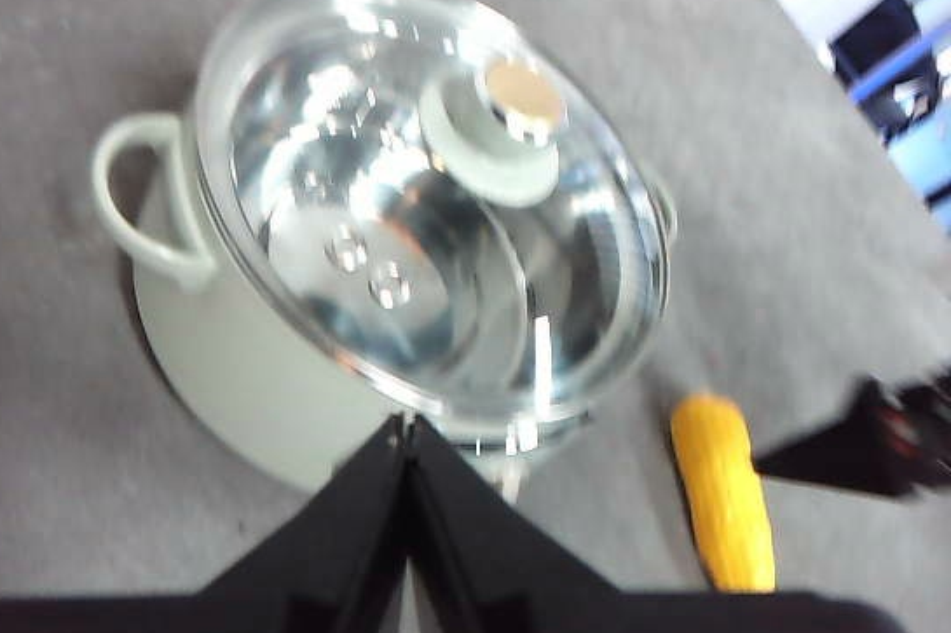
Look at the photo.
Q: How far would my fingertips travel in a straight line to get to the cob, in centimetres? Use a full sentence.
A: The cob lies roughly 41.5 cm from the fingertips.
